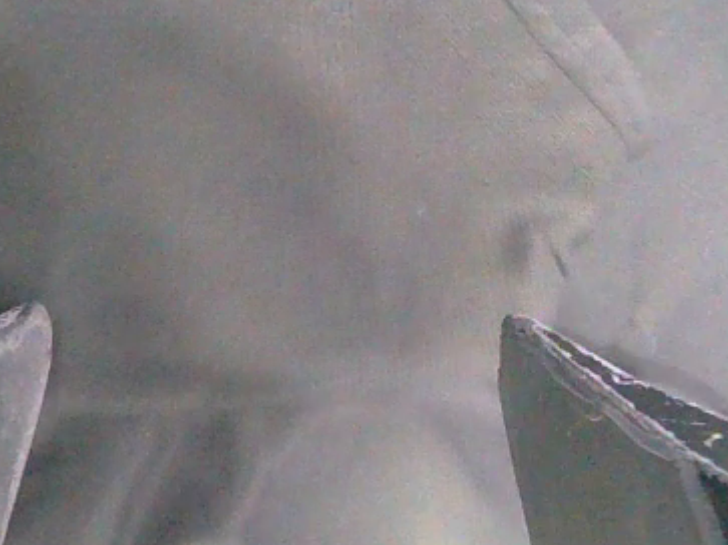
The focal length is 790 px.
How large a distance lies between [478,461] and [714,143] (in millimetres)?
116

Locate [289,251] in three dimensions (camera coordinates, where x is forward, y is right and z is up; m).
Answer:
(0.178, -0.017, 0.005)

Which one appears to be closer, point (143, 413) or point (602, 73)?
point (143, 413)

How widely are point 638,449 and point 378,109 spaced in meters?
0.10

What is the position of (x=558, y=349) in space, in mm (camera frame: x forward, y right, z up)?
(125, 30, -12)

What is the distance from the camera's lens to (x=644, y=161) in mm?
220

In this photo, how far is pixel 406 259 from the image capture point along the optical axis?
0.20 metres

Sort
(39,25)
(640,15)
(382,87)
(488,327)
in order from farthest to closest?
1. (488,327)
2. (640,15)
3. (382,87)
4. (39,25)

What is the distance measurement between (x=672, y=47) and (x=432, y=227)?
0.08 meters

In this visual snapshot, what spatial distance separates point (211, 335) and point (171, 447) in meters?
0.03

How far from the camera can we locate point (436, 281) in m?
0.20

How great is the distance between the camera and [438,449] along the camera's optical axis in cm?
23.2

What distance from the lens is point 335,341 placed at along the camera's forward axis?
19.7 cm

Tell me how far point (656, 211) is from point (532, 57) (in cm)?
7.1

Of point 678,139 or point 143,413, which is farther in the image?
point 678,139

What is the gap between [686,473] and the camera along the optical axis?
0.08 metres

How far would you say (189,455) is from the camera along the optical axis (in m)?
0.19

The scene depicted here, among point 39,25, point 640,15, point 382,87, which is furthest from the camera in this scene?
point 640,15

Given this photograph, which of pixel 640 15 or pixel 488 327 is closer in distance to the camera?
pixel 640 15

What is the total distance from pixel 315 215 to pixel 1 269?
68 mm

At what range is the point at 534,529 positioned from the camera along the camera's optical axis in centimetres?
13.1

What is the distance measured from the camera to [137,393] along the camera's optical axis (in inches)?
6.93

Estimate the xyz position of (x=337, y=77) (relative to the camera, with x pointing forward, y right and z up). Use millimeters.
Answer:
(165, -6, 42)
